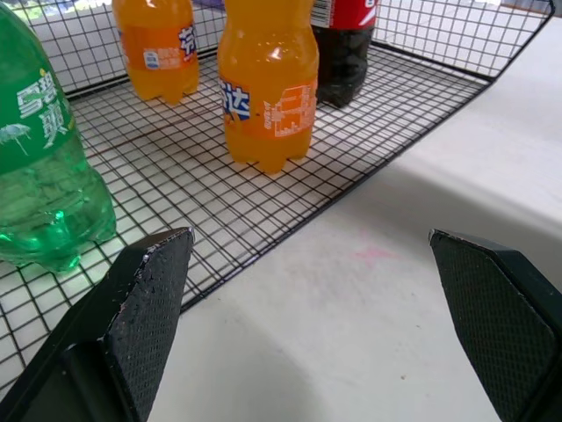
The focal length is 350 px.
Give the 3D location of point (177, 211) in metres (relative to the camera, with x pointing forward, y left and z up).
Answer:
(0.219, 0.065, 0.000)

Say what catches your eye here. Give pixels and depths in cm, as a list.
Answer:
- red label (353,13): 25.3 cm

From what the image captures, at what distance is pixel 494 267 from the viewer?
2.85 inches

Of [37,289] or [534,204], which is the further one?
[534,204]

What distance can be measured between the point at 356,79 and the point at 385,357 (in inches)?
8.98

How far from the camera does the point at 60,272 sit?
184 mm

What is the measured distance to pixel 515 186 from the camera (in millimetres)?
239

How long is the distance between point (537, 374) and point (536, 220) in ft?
0.643

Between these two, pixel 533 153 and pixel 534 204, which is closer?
pixel 534 204

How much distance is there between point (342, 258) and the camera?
0.632ft

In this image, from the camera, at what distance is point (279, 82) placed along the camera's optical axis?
7.81 inches

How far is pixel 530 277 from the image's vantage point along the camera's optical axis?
0.223 ft

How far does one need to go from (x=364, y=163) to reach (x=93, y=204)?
7.07 inches

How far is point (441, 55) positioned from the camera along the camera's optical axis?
393 millimetres

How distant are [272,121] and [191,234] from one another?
0.127 meters

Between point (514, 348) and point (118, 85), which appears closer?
point (514, 348)

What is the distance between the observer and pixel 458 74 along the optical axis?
365mm

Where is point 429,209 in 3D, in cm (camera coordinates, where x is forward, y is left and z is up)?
(22.2, -9.6, 0.1)
